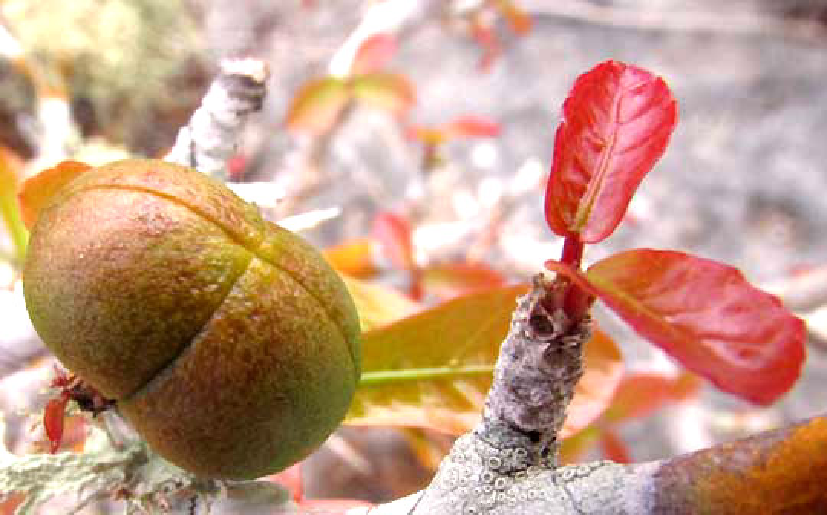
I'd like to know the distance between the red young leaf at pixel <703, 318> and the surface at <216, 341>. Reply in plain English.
It comes to 0.7 in.
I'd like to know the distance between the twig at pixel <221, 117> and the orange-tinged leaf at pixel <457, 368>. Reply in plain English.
It comes to 0.6 in.
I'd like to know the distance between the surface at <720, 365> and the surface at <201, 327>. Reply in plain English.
It comes to 0.7 in.
